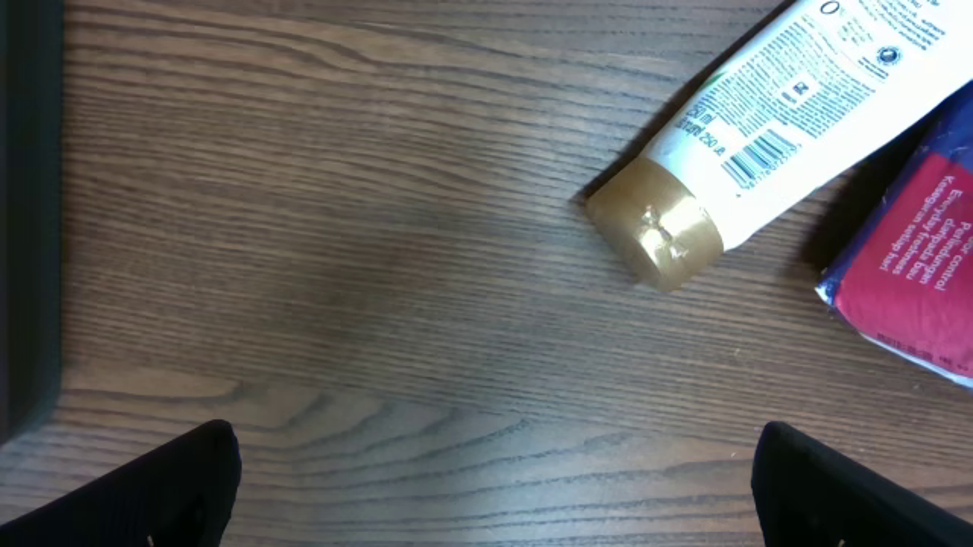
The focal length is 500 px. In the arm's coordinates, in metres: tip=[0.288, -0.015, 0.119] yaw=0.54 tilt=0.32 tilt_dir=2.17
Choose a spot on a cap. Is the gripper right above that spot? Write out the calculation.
Cap: pixel (649, 218)
Spot straight below the gripper: (491, 311)
Gap right in the image ~ 0.053 m
Gap up in the image ~ 0.044 m
Image right, in the arm's axes = (cos(yaw), sin(yaw)) = (cos(0.54), sin(0.54)) = (0.858, 0.514)
Image up, in the arm's axes = (-sin(yaw), cos(yaw)) = (-0.514, 0.858)
Move = gap right * image right + gap up * image up = 0.053 * (0.858, 0.514) + 0.044 * (-0.514, 0.858) = (0.023, 0.065) m
Target = tip + move = (0.288, -0.015) + (0.023, 0.065) = (0.311, 0.050) m
Distance to move = sqrt(0.023**2 + 0.065**2) = 0.069 m
Lined up (within 0.02 m)? 0.069 >= 0.02, so no
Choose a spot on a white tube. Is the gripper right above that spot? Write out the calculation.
White tube: pixel (853, 66)
Spot straight below the gripper: (491, 311)
Gap right in the image ~ 0.124 m
Gap up in the image ~ 0.097 m
Image right, in the arm's axes = (cos(yaw), sin(yaw)) = (cos(0.54), sin(0.54)) = (0.858, 0.514)
Image up, in the arm's axes = (-sin(yaw), cos(yaw)) = (-0.514, 0.858)
Move = gap right * image right + gap up * image up = 0.124 * (0.858, 0.514) + 0.097 * (-0.514, 0.858) = (0.057, 0.147) m
Target = tip + move = (0.288, -0.015) + (0.057, 0.147) = (0.345, 0.132) m
Distance to move = sqrt(0.057**2 + 0.147**2) = 0.158 m
Lined up (within 0.02 m)? 0.158 >= 0.02, so no
